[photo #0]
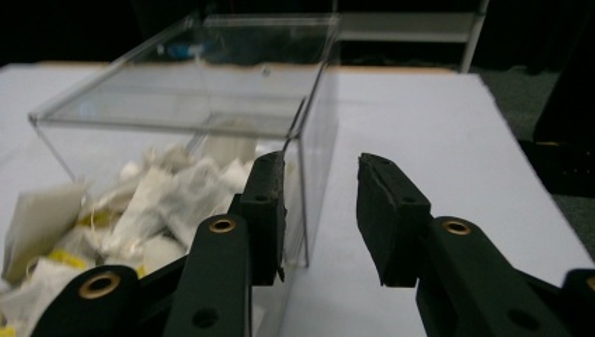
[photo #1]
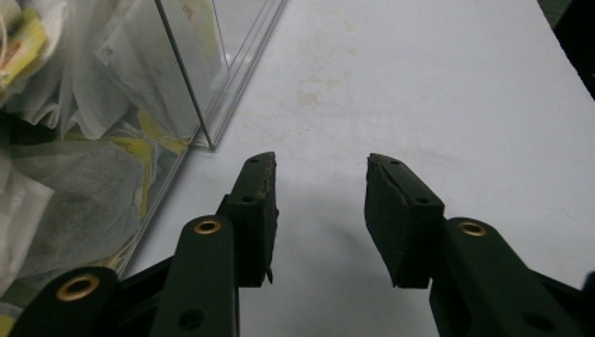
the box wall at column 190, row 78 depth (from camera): 11.2 cm.
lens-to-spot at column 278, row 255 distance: 11.7 cm.
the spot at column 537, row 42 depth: 19.2 cm.
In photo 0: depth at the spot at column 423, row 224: 7.1 cm.
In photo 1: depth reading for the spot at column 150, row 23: 9.7 cm.
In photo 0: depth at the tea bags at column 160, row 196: 16.3 cm.
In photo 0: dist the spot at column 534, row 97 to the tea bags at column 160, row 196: 202.9 cm.
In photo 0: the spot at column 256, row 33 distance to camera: 29.5 cm.
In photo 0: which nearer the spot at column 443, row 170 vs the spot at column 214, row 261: The spot at column 214, row 261.
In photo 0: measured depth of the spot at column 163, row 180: 17.2 cm.
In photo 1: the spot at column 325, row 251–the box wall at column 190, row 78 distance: 8.2 cm.
